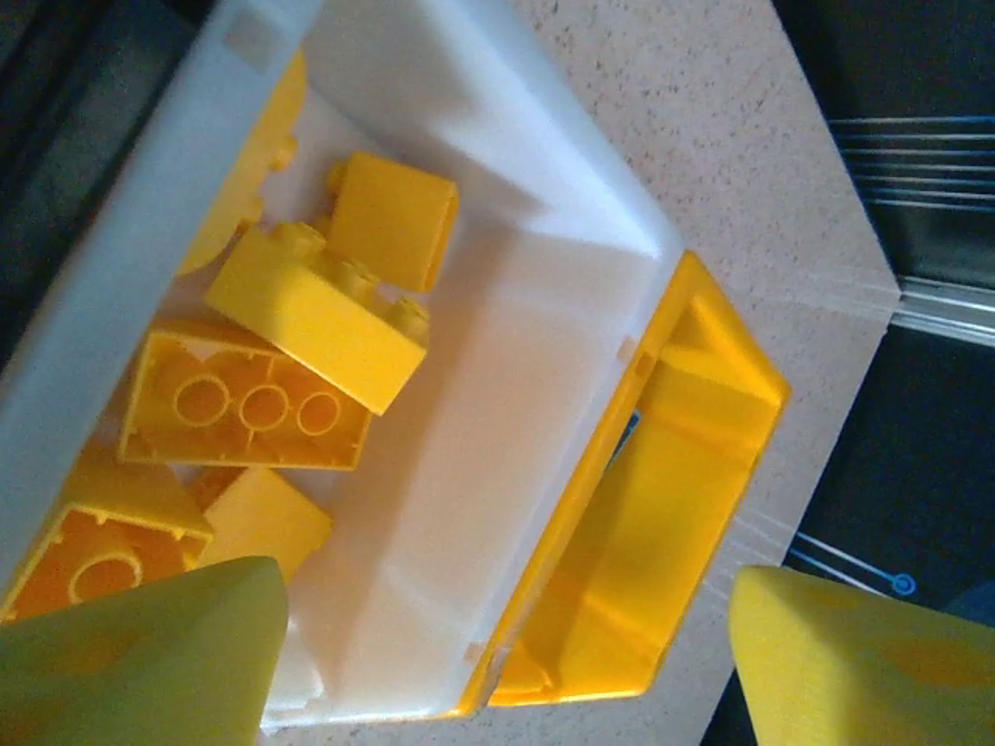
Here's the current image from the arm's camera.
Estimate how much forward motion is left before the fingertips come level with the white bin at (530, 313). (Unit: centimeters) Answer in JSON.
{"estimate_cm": 10.3}
